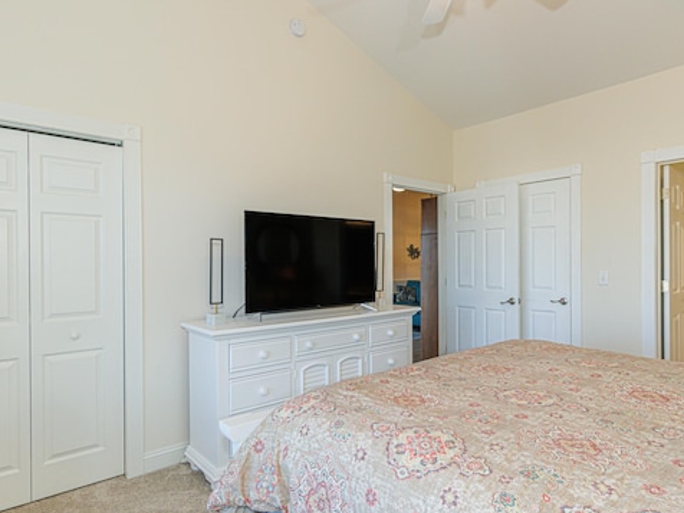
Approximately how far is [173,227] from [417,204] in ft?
18.6

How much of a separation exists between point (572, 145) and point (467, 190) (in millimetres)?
1009

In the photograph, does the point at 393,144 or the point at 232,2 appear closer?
the point at 232,2

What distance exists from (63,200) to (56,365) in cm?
90

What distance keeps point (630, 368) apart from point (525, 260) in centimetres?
223

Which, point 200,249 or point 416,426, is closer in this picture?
point 416,426

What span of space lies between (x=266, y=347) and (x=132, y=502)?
1.03m

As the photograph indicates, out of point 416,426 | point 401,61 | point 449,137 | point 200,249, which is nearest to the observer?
point 416,426

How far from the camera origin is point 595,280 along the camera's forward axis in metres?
3.41

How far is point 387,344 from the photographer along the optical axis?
3226 mm

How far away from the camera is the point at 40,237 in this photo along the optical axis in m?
2.39

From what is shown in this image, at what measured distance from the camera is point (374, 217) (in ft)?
12.4

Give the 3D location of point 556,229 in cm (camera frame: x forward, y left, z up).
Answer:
(368, -188, 24)

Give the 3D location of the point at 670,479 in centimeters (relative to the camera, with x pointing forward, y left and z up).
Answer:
(84, -68, -46)

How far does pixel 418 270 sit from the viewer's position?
799 centimetres

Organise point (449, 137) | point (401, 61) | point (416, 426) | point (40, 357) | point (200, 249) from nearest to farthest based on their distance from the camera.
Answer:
point (416, 426) < point (40, 357) < point (200, 249) < point (401, 61) < point (449, 137)

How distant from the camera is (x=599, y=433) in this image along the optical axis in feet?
3.55

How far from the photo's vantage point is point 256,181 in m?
3.12

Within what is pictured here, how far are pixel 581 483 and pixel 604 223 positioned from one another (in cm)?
310

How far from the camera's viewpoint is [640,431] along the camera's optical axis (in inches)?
42.8

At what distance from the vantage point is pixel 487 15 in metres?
3.06

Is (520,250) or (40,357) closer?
(40,357)

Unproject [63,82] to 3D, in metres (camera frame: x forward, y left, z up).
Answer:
(2.44, 1.47, 0.92)
